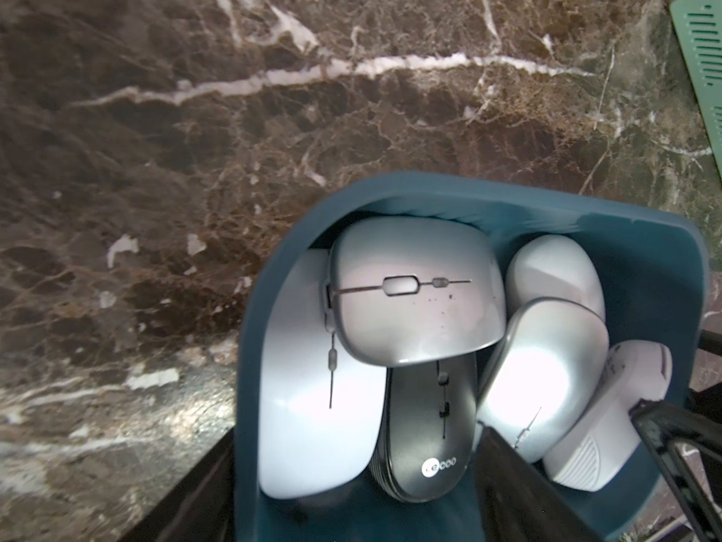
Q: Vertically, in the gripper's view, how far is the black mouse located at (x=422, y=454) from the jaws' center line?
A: Should be 4.2 centimeters down.
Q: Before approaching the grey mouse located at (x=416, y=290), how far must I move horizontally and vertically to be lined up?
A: 2.0 centimeters right and 3.0 centimeters up, roughly.
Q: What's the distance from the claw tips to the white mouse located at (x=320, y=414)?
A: It measures 2.2 centimeters.
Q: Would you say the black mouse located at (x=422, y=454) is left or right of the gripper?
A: Right, that's it.
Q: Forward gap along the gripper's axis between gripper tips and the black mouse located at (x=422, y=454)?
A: Approximately 2.4 centimeters.
